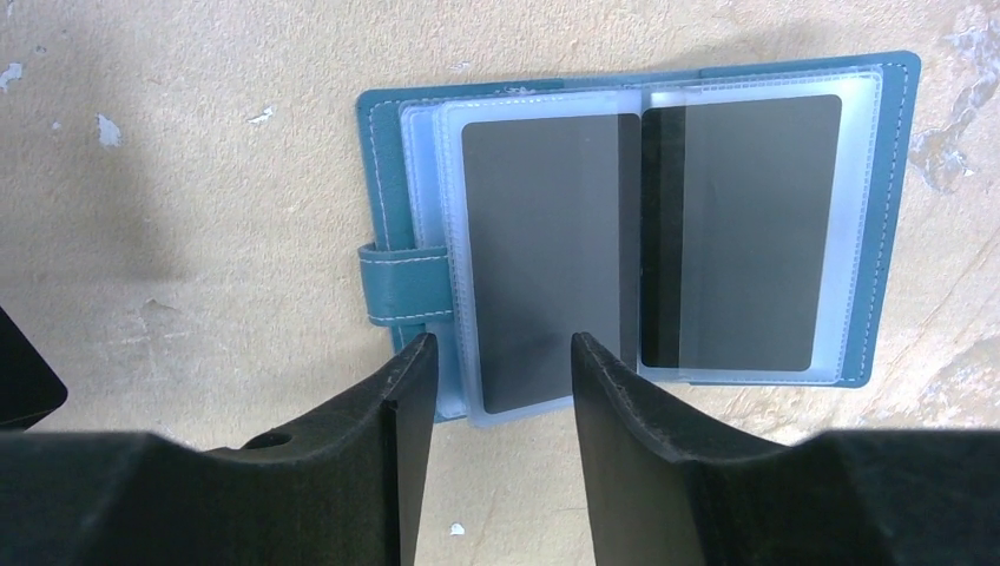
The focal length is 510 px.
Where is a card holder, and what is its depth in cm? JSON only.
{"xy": [655, 211], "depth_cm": 15.6}
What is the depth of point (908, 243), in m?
0.199
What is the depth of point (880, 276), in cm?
15.4
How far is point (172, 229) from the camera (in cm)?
13.7
